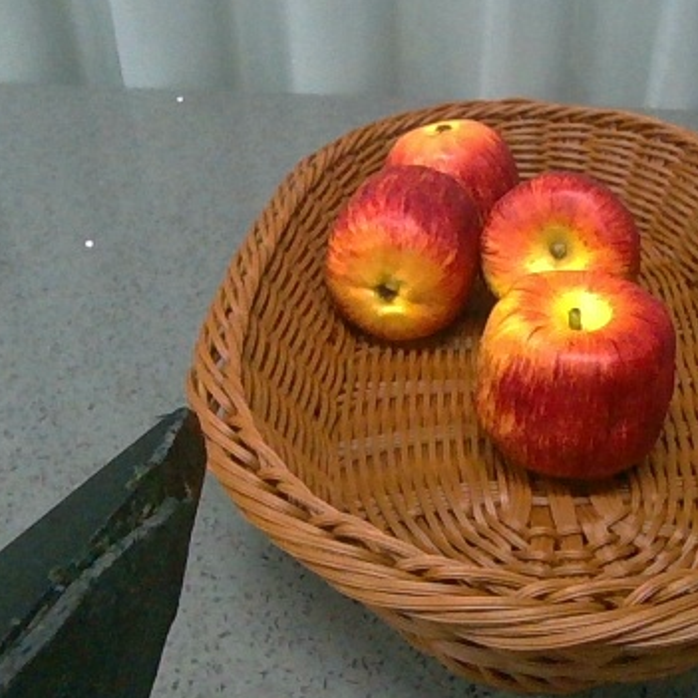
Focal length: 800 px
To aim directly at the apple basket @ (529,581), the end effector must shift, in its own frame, down.
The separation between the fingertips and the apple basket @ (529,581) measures 3.7 inches.
